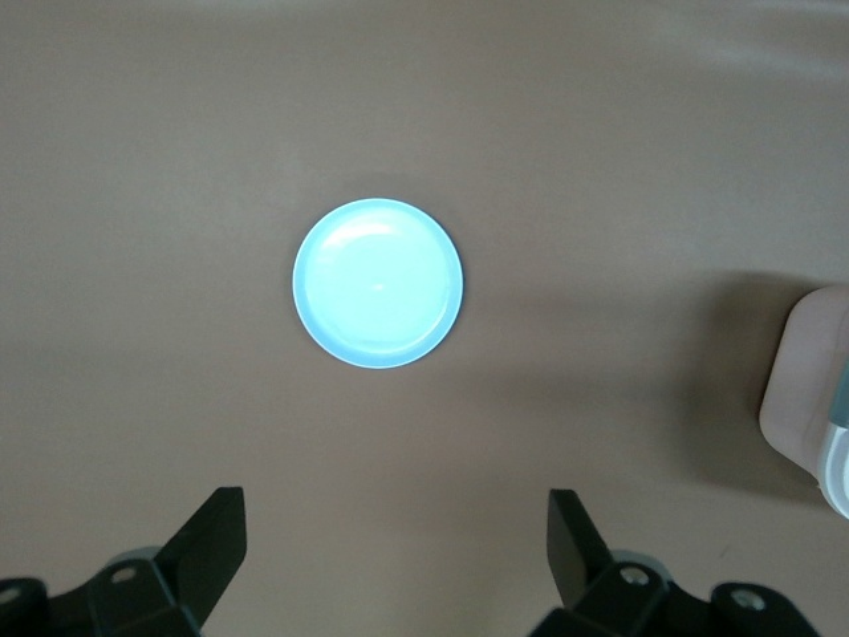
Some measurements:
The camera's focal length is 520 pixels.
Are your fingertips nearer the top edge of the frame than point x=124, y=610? yes
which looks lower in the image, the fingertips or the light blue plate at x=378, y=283 the fingertips
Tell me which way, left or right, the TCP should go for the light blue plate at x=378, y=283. left
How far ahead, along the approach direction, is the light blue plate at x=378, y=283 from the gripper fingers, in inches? 16
